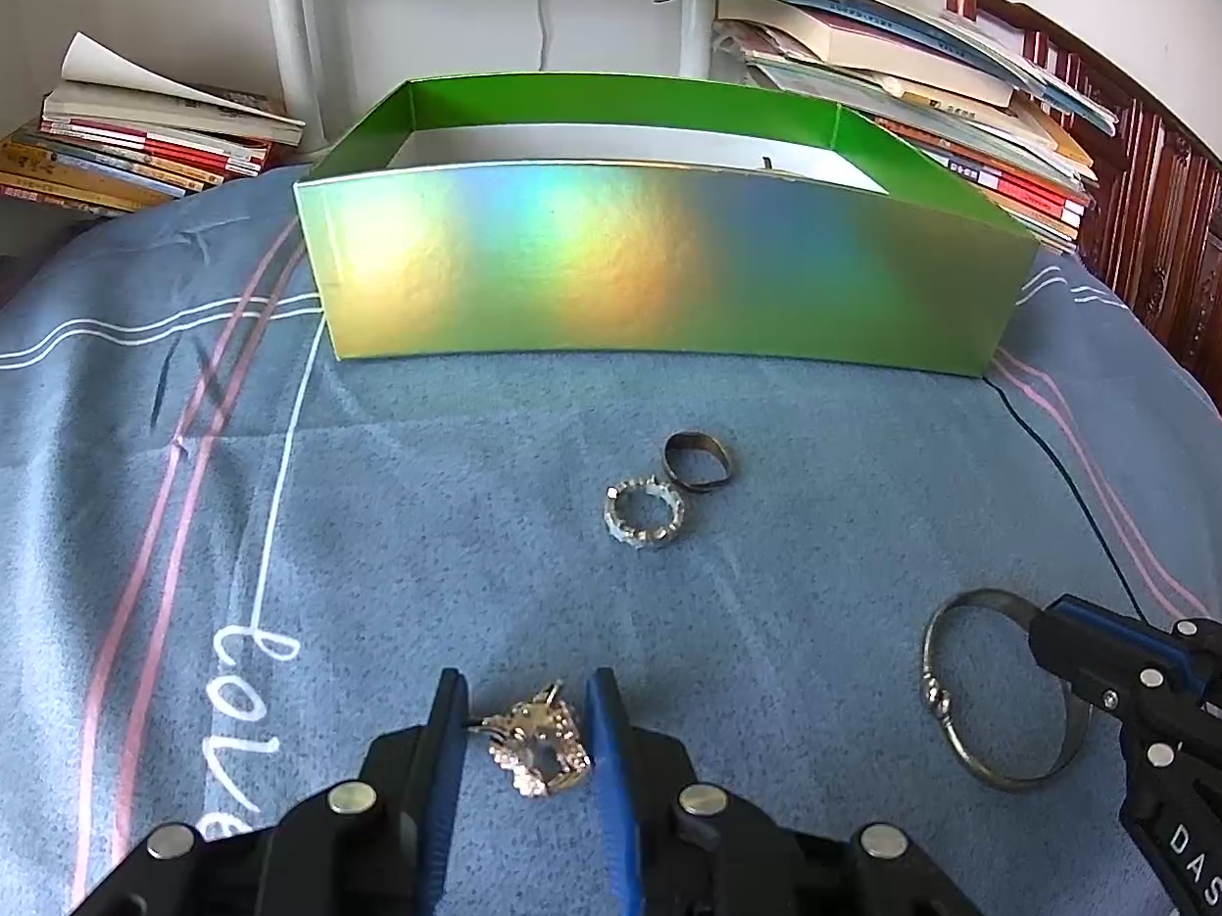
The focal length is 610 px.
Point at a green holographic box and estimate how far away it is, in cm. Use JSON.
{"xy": [660, 263], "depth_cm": 18.1}
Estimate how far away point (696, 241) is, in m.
0.173
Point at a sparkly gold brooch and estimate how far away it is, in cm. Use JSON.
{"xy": [537, 745], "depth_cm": 12.2}
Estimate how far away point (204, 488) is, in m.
0.179
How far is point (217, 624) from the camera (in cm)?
14.7
